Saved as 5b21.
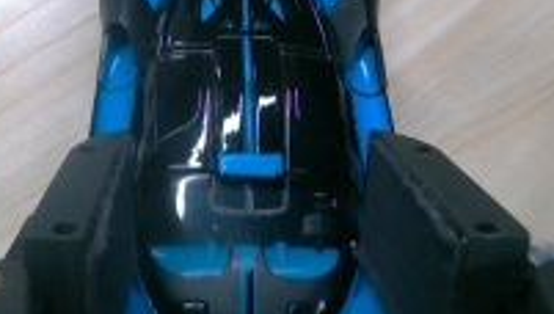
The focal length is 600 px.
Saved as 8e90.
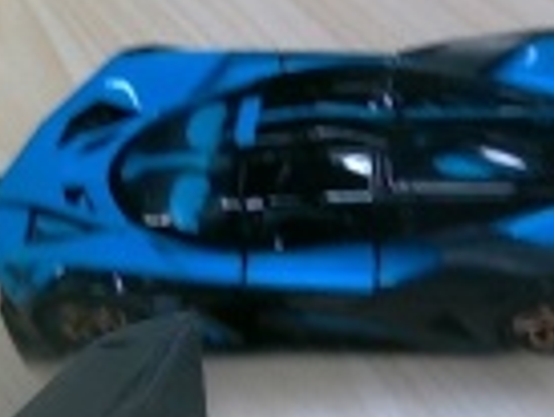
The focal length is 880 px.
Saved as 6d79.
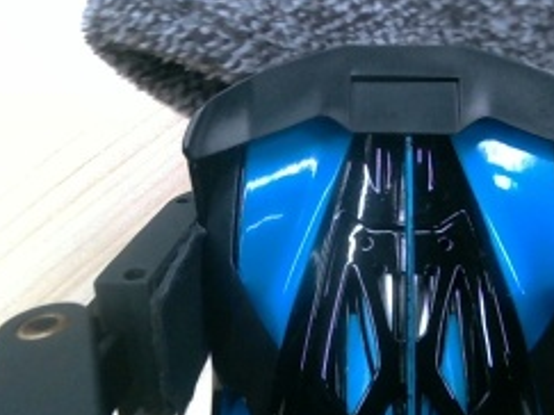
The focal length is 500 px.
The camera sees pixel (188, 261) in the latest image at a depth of 79 mm.
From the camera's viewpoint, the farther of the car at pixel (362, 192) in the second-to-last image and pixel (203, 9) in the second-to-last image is pixel (203, 9) in the second-to-last image.
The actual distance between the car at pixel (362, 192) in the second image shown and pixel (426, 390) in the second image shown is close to 40 mm.
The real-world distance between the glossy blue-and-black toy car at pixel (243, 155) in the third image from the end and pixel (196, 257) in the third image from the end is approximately 18 mm.
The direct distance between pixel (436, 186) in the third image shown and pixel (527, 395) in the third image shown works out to 36 mm.
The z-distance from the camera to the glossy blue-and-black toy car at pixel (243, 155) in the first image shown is 95 mm.
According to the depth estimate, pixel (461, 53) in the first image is 171 mm from the camera.
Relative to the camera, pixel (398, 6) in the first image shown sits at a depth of 177 mm.
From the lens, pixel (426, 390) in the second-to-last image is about 167 mm away.
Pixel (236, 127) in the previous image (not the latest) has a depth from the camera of 183 mm.
